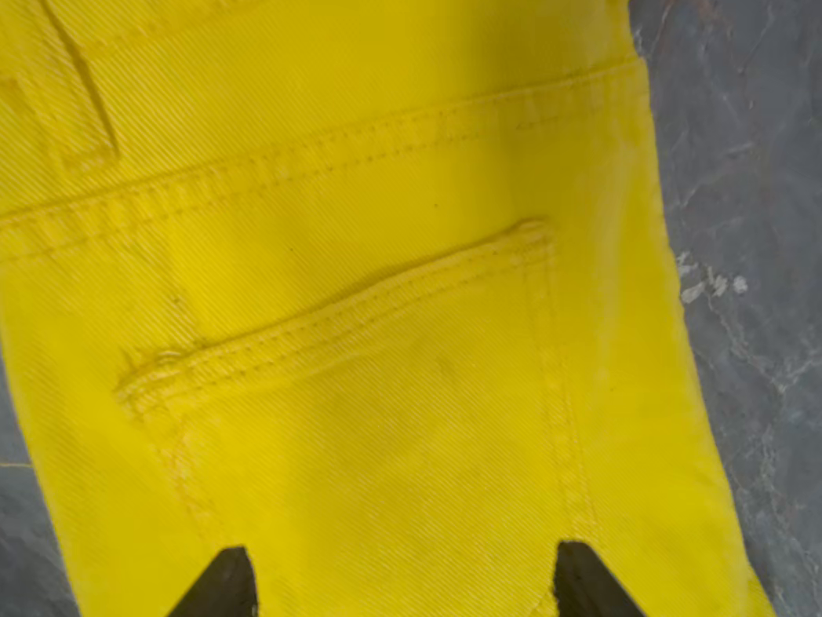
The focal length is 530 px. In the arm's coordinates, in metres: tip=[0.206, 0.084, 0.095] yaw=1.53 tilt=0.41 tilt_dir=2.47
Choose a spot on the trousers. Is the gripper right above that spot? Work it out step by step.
Trousers: pixel (324, 221)
Spot straight below the gripper: (332, 424)
Offset right in the image: about -0.001 m
Offset up in the image: about 0.058 m
Image right, in the arm's axes = (cos(yaw), sin(yaw)) = (cos(1.53), sin(1.53)) = (0.041, 0.999)
Image up, in the arm's axes = (-sin(yaw), cos(yaw)) = (-0.999, 0.041)
Move = offset right * image right + offset up * image up = -0.001 * (0.041, 0.999) + 0.058 * (-0.999, 0.041) = (-0.058, 0.001) m
New position = tip + move = (0.206, 0.084) + (-0.058, 0.001) = (0.148, 0.085) m
Length of the move = sqrt((-0.058)^2 + 0.001^2) = 0.058 m
Lined up (within 0.02 m)? 0.058 >= 0.02, so no
